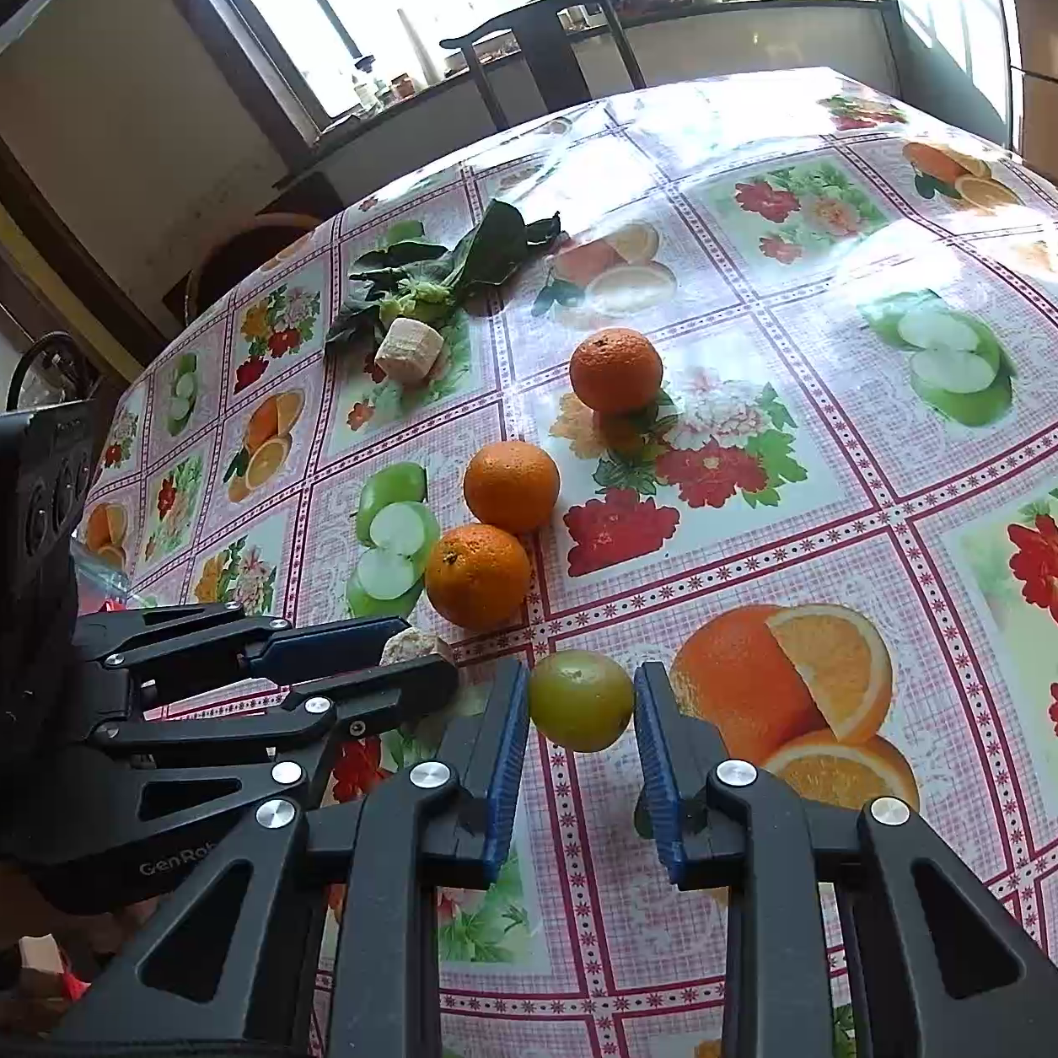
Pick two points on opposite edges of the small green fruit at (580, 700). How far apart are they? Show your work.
True span ~ 2.5 cm
Endpoints: (575, 752), (586, 650)
Span in pixels = sqrt((586 - 575)**2 + (752 - 650)**2) = 103 px
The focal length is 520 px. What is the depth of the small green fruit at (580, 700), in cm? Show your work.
Depth = focal length * true span / span in pixels = 520 * 2.5 / 103 = 12.6 cm
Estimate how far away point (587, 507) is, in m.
0.191
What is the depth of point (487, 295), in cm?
28.5
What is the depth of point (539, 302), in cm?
26.5
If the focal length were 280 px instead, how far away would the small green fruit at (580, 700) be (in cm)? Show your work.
Depth = focal length * true span / span in pixels = 280 * 2.5 / 103 = 6.8 cm
